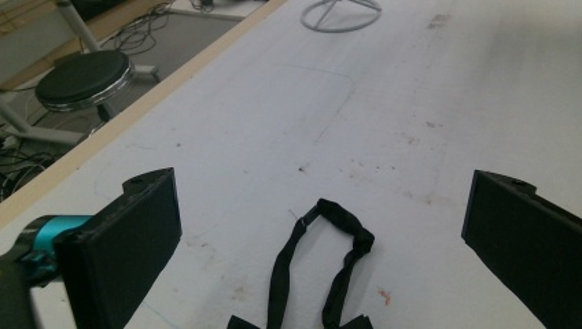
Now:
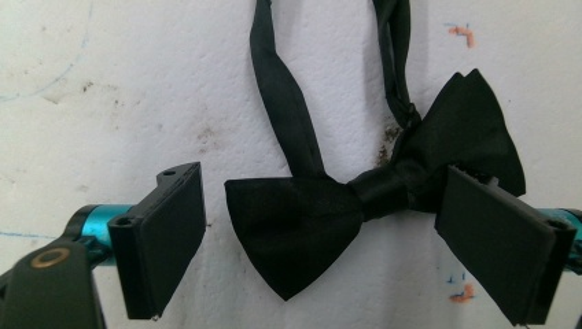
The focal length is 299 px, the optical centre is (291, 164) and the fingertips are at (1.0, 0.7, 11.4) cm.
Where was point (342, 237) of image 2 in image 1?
out of view
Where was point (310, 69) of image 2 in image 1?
[301, 281]
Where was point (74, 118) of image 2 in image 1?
[191, 256]
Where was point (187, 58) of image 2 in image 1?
[251, 251]
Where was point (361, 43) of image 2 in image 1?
[330, 278]
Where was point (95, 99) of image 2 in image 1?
[204, 251]
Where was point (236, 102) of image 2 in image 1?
[260, 281]
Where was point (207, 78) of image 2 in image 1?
[254, 264]
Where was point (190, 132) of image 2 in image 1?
[233, 286]
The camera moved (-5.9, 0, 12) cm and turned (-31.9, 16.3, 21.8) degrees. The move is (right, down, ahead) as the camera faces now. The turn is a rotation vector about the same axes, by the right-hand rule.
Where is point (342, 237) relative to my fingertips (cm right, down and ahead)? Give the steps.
In image 1: out of view, so can't triangulate
Depth: about 9.9 cm
Right of the camera = (x - centre x) * depth / focal length = (342 - 291) * 9.9 / 299 = 1.7 cm
Down from the camera = (y - centre y) * depth / focal length = (237 - 164) * 9.9 / 299 = 2.4 cm
Offset = (right, down, depth) - fingertips = (1.7, 2.4, 9.9) - (1.0, 0.7, 11.4) = (0.7, 1.7, -1.5) cm
Would closing now pinch that exact spot? maybe
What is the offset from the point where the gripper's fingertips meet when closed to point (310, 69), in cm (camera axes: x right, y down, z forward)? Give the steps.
In image 1: (301, 281)
Lens distortion: small
Corrected for the turn = (301, 281) rotated by (31.9, -16.3, -21.8) degrees = (226, 117)
Shift in x = 226 - 310 = -84 px
Pixels from centre = 226 - 291 = -65 px
Depth = (focal length * move right - pixels from centre * move ahead) / shift = (299 * (-5.9) - (-65) * 12) / (-84) = (-1764.1 - (-780)) / (-84) = -984.1 / (-84) = 11.7 cm
Right of the camera = (x - centre x) * depth / focal length = (310 - 291) * 11.7 / 299 = 0.7 cm
Down from the camera = (y - centre y) * depth / focal length = (69 - 164) * 11.7 / 299 = -3.7 cm
Offset = (right, down, depth) - fingertips = (0.7, -3.7, 11.7) - (1.0, 0.7, 11.4) = (-0.3, -4.4, 0.3) cm
Would closing now pinch that exact spot? no
